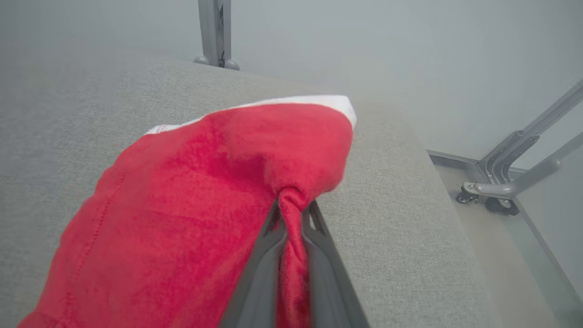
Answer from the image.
Question: Estimate the camera's range to the point at [490, 120].
1) 44 centimeters 2) 69 centimeters 3) 28 centimeters
Answer: 2

Question: How far is the point at [451, 78] from me, looking through this camera?
1) 60 centimeters 2) 35 centimeters
Answer: 1

Question: Depth to the point at [372, 96], please.
1) 65 centimeters 2) 220 centimeters 3) 120 centimeters
Answer: 1

Question: How much distance lies between the point at [372, 96] and the point at [465, 127], point to point?
1) 79 centimeters 2) 35 centimeters 3) 53 centimeters
Answer: 2

Question: Estimate how far from the lens the point at [462, 276] is.
1) 35 centimeters 2) 20 centimeters
Answer: 2

